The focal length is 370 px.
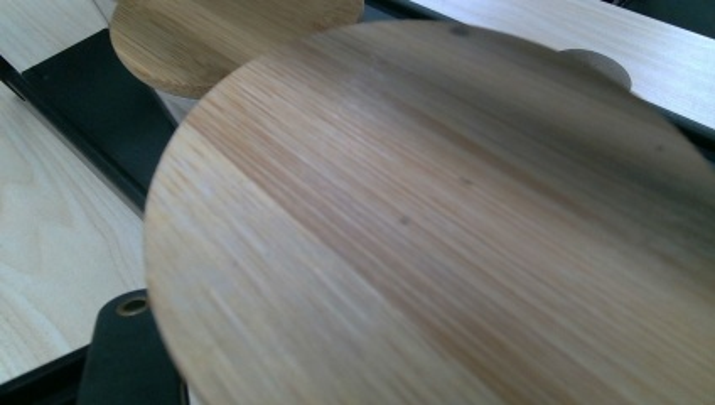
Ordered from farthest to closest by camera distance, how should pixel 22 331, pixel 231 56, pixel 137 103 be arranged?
pixel 137 103
pixel 22 331
pixel 231 56

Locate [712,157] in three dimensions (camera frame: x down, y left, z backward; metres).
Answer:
(-0.021, -0.171, -0.175)

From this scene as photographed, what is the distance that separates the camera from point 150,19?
0.315ft

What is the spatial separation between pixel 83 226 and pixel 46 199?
2.9 cm

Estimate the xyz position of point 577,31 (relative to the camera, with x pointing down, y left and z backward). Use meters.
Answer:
(-0.120, -0.156, -0.256)

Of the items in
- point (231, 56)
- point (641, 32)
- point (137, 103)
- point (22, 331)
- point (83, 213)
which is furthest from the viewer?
point (641, 32)

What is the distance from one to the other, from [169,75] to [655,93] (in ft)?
0.880

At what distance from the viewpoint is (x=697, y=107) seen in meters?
0.217

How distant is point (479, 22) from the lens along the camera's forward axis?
262 mm

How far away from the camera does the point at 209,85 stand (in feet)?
0.270

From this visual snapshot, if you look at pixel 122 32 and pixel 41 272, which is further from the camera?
pixel 41 272

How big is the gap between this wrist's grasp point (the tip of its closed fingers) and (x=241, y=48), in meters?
0.062

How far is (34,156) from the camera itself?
0.646 feet

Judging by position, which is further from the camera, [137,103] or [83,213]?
[137,103]

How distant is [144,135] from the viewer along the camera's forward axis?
0.191 metres

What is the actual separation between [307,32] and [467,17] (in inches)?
8.56

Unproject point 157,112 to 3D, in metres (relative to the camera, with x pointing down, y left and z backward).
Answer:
(-0.049, 0.109, -0.200)

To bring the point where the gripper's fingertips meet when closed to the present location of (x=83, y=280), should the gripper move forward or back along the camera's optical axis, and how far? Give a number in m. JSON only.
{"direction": "forward", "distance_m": 0.047}

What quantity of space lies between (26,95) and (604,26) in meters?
0.370

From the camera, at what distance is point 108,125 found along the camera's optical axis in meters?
0.195

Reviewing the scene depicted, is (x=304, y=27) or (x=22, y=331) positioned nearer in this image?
(x=304, y=27)

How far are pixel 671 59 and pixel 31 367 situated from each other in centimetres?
38.2

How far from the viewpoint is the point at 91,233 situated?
6.77 inches

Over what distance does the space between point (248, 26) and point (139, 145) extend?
0.417 ft

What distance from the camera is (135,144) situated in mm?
188

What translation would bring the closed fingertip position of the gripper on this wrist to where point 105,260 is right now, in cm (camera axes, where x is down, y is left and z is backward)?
(2.0, 12.3, -5.2)

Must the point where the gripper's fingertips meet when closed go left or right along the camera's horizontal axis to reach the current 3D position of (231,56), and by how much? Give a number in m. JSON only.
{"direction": "left", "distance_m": 0.039}
